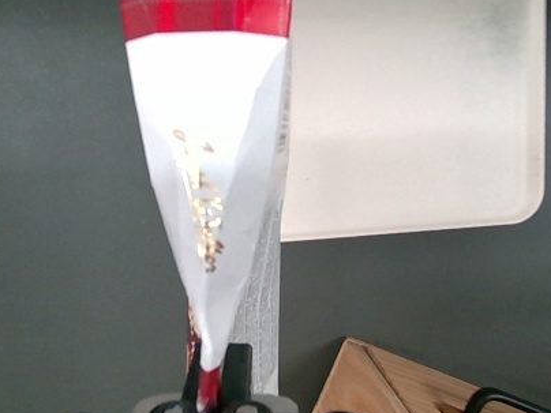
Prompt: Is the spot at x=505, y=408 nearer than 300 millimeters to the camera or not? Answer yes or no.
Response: no

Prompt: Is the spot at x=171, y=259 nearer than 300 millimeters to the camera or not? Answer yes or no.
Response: no

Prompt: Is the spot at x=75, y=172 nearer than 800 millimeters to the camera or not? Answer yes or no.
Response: yes

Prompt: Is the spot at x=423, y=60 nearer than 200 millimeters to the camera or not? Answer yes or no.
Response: no

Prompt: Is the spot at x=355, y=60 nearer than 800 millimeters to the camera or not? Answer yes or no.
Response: yes

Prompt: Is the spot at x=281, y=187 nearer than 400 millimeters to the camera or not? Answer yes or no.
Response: yes

